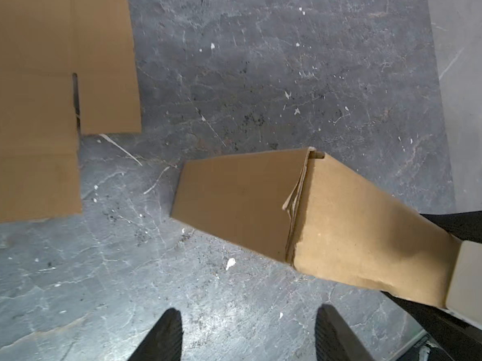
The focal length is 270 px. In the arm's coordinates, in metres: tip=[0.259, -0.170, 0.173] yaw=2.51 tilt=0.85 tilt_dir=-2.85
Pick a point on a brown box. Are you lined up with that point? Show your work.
Brown box: pixel (289, 204)
Spot straight below the gripper: (132, 265)
Gap right in the image ≈ 0.031 m
Gap up in the image ≈ 0.041 m
Image right, in the arm's axes = (cos(yaw), sin(yaw)) = (cos(2.51), sin(2.51)) = (-0.807, 0.590)
Image up, in the arm's axes = (-sin(yaw), cos(yaw)) = (-0.590, -0.807)
Move = gap right × image right + gap up × image up = 0.031 × (-0.807, 0.590) + 0.041 × (-0.590, -0.807) = (-0.049, -0.015) m
New position = tip + move = (0.259, -0.170) + (-0.049, -0.015) = (0.210, -0.185) m
Distance to move = √((-0.049)² + (-0.015)²) = 0.051 m
Lined up (within 0.02 m)? 0.051 ≥ 0.02, so no
